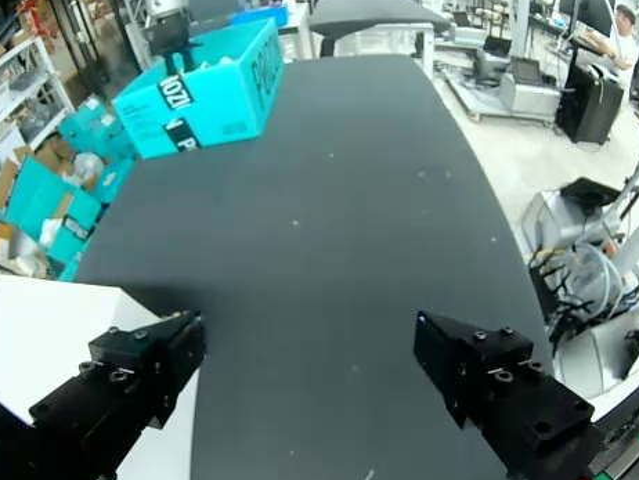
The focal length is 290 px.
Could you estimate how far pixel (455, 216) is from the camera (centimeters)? It's roughly 35.3cm from the lens.
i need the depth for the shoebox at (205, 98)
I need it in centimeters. That's 44.0cm.
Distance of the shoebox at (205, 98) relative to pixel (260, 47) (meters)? I get 0.181m.
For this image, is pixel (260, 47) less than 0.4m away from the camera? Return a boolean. false
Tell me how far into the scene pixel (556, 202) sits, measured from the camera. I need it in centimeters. Roughly 82.6cm from the viewpoint.
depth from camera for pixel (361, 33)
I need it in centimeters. Pixel (361, 33) sits about 111.8cm away.
